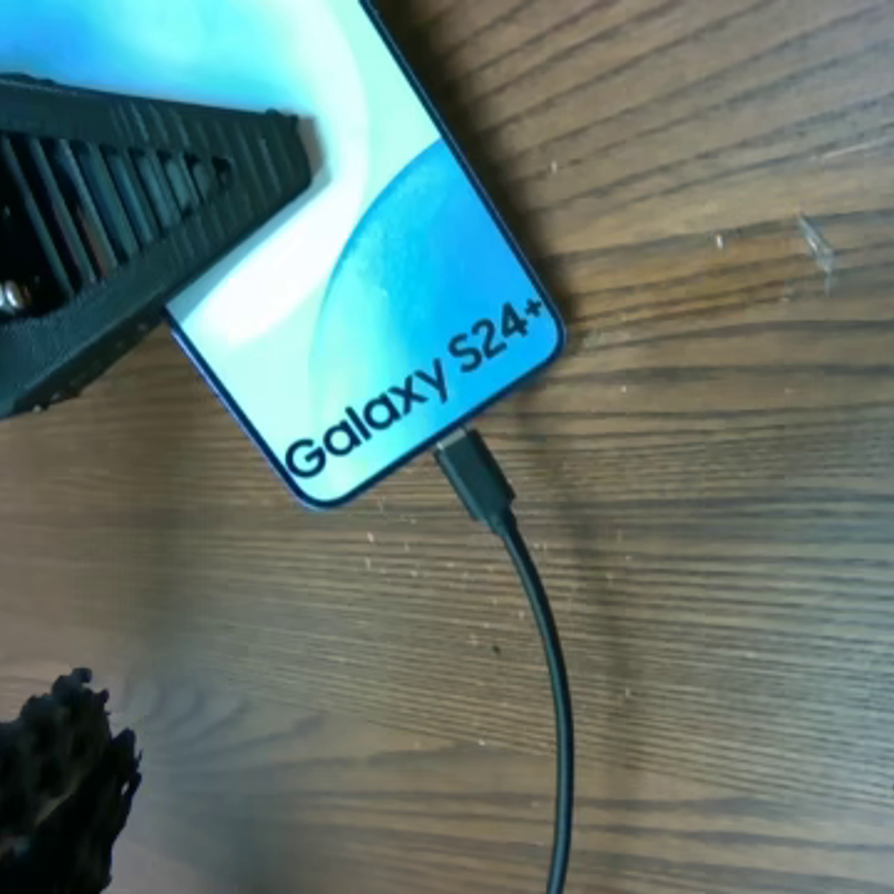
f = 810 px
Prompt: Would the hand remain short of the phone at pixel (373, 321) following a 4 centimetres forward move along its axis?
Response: Yes.

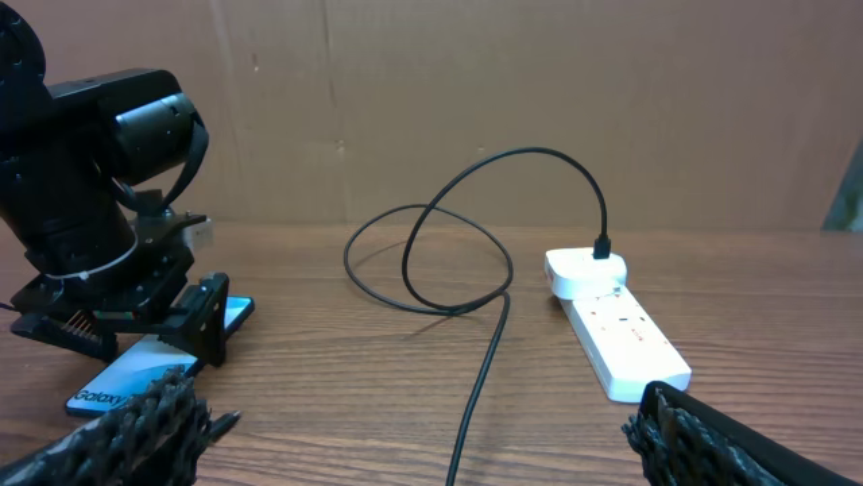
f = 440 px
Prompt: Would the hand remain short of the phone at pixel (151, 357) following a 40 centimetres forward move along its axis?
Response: No.

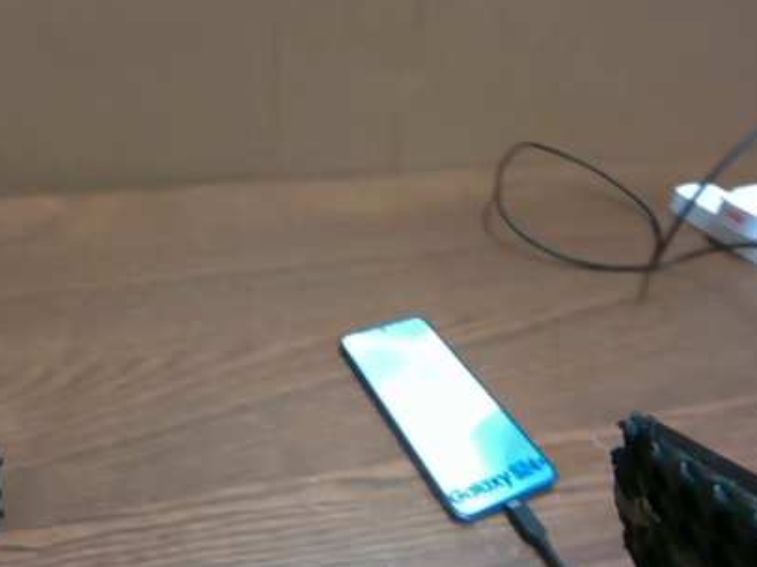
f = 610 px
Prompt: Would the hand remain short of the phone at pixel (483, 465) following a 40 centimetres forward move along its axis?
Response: No.

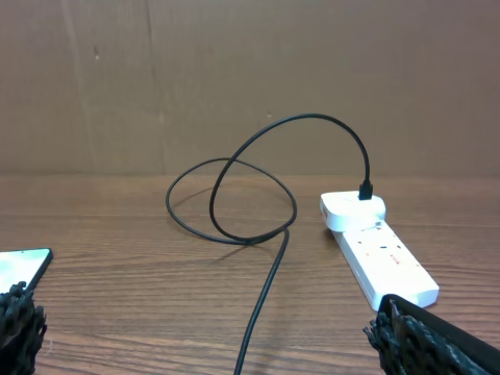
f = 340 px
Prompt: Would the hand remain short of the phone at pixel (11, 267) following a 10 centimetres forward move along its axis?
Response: Yes.

